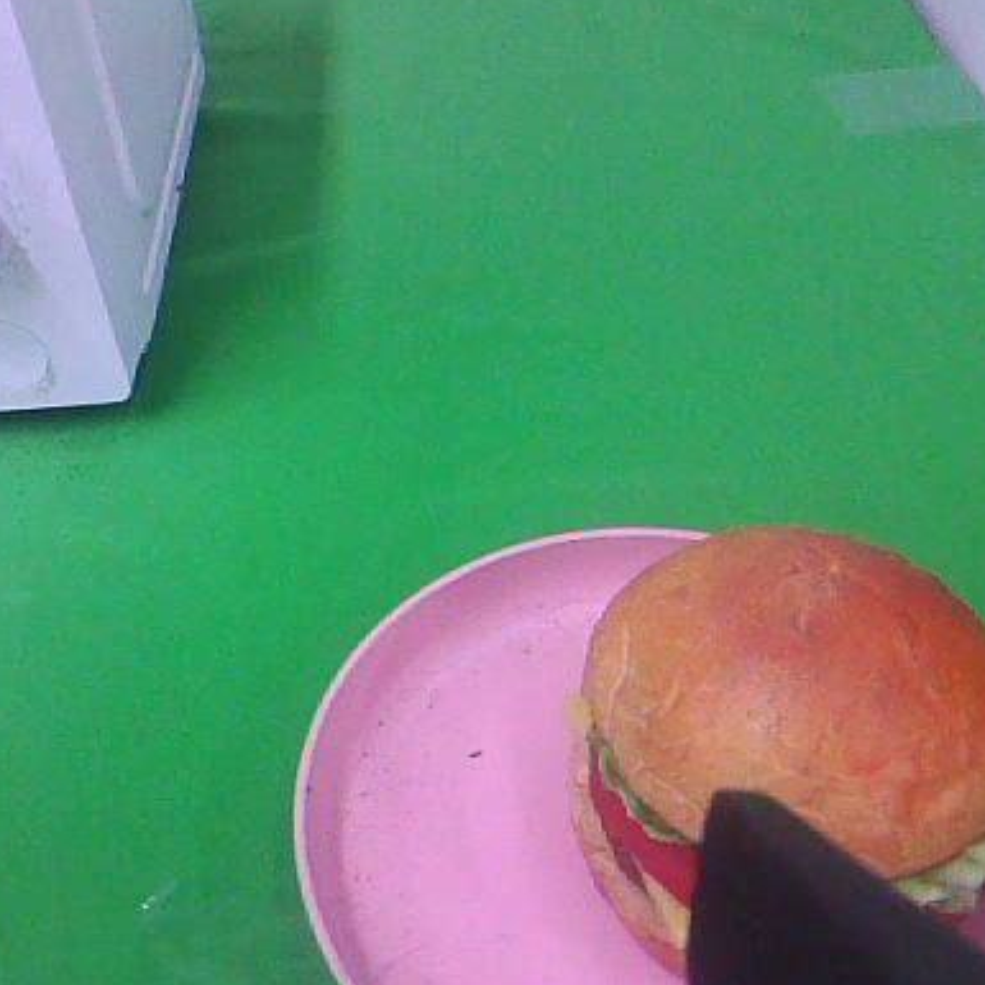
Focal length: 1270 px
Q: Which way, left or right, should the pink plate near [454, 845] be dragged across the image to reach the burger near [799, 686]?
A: Right.
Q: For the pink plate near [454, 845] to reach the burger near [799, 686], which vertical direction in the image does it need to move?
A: Up.
